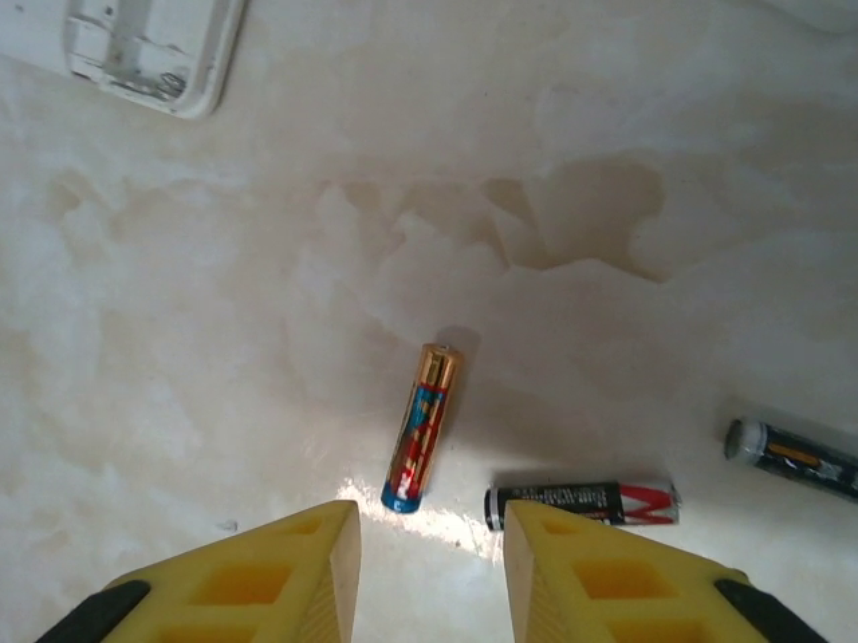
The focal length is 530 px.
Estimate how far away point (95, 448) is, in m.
0.163
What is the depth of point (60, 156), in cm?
15.7
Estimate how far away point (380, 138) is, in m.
0.131
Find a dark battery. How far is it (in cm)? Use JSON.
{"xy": [581, 504], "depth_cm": 11.9}
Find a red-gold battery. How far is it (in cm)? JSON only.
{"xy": [421, 426], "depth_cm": 12.7}
